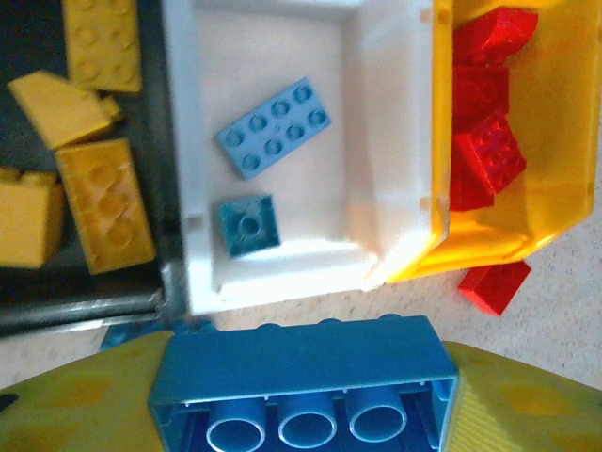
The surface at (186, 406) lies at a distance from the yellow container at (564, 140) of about twenty-six centimetres.
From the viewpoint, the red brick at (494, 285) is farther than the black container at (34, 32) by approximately ten centimetres.
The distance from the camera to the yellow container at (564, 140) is twenty-three centimetres.
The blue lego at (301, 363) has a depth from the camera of eight centimetres.
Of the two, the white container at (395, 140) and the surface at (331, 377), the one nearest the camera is the surface at (331, 377).
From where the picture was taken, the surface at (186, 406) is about eight centimetres away.
